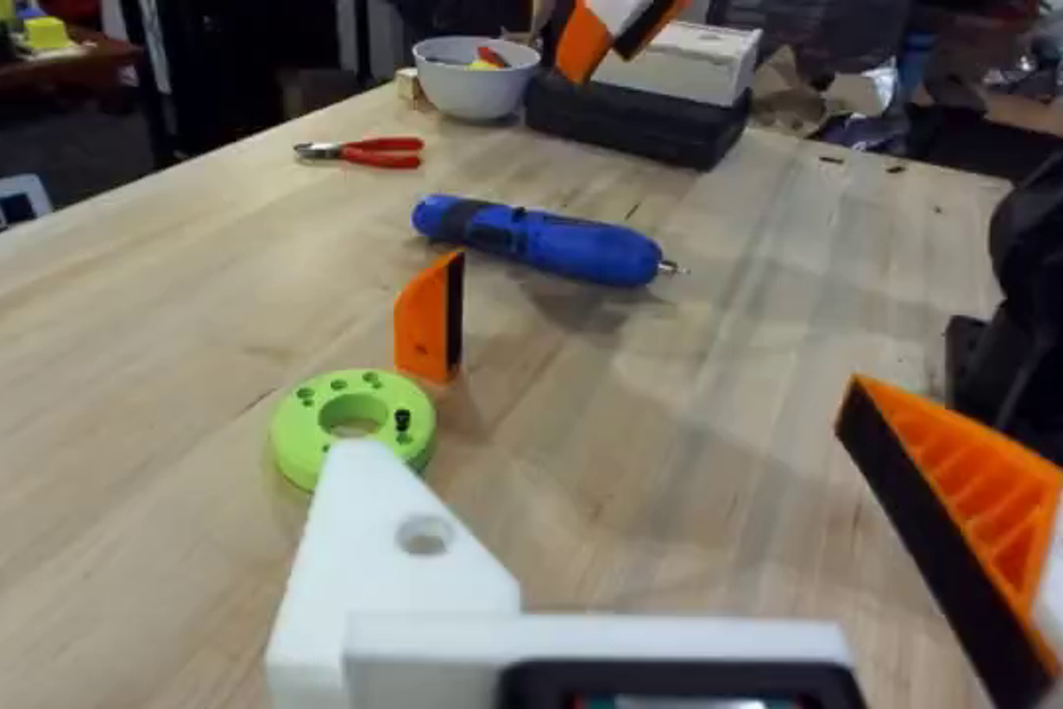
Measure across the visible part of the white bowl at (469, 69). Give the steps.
True size: about 12.9 cm
Edges: (418, 78), (530, 78)
Size in pixels = 530 - 418 = 112 px
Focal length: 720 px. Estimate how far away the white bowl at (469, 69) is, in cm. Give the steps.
Distance from the camera = focal length * true size / size in pixels = 720 * 12.9 / 112 = 82.9 cm
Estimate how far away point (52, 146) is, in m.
2.926
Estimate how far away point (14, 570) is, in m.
0.325
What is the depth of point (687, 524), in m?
0.374
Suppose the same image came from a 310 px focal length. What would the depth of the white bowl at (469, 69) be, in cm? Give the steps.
Distance from the camera = focal length * true size / size in pixels = 310 * 12.9 / 112 = 35.7 cm
